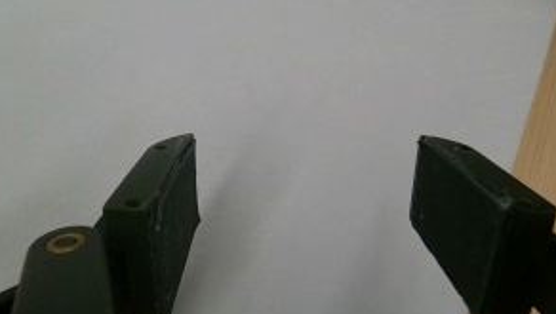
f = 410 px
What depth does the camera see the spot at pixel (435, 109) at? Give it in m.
0.186 meters
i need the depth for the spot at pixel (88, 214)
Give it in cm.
13.4 centimeters
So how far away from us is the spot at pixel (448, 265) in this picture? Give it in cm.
9.0 centimeters
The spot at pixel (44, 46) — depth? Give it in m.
0.148 meters
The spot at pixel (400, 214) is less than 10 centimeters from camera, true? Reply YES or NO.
NO
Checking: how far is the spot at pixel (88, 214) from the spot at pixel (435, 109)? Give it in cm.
14.7 centimeters
